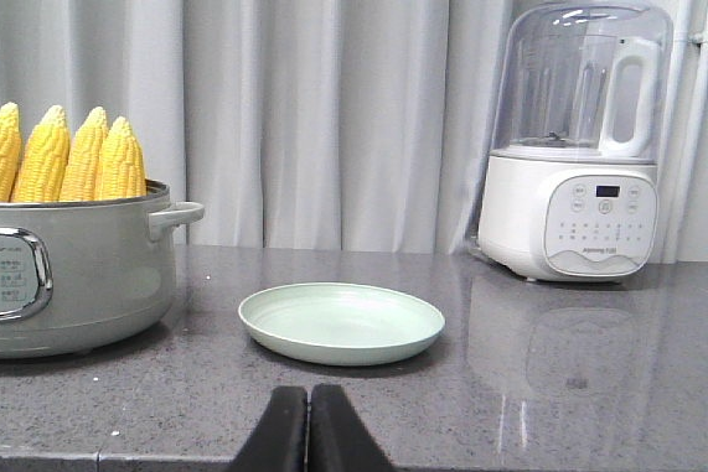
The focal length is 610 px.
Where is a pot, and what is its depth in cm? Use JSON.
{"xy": [34, 279], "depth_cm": 46.7}
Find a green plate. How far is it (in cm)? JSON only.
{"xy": [318, 322], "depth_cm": 61.9}
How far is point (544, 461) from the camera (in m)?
0.40
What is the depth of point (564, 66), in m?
0.83
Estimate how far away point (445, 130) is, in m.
0.96
